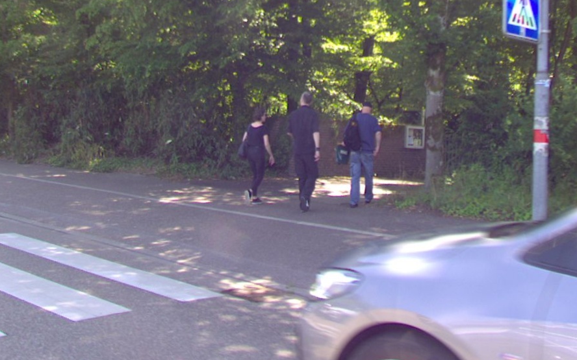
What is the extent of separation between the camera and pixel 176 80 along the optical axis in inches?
627

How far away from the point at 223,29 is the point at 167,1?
136cm

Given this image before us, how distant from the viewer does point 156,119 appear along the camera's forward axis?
58.0 feet

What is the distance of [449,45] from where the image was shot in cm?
1091

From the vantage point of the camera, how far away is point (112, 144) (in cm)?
1946

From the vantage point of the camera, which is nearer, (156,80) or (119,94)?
(156,80)

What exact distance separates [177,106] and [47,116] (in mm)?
6833

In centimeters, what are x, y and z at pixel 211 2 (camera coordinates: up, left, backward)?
(430, 193, -1581)

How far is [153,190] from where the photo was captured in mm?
13296

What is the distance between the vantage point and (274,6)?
53.9ft

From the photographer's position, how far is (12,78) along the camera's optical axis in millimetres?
19302

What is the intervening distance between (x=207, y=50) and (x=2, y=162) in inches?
334

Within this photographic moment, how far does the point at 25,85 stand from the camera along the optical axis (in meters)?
19.5

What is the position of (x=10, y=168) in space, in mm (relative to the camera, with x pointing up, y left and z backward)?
(346, 7749, -18180)

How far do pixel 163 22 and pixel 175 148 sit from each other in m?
3.32

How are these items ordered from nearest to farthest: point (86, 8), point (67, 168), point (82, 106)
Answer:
1. point (86, 8)
2. point (67, 168)
3. point (82, 106)

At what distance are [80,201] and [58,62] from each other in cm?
850

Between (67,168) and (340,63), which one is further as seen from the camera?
(340,63)

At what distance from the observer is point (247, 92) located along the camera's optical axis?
16527 mm

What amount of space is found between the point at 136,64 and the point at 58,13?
4.67 m

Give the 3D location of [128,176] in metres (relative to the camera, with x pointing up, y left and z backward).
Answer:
(0.10, 3.77, -15.40)

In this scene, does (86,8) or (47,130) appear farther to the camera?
(47,130)

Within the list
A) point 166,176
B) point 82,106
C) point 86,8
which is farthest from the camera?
point 82,106
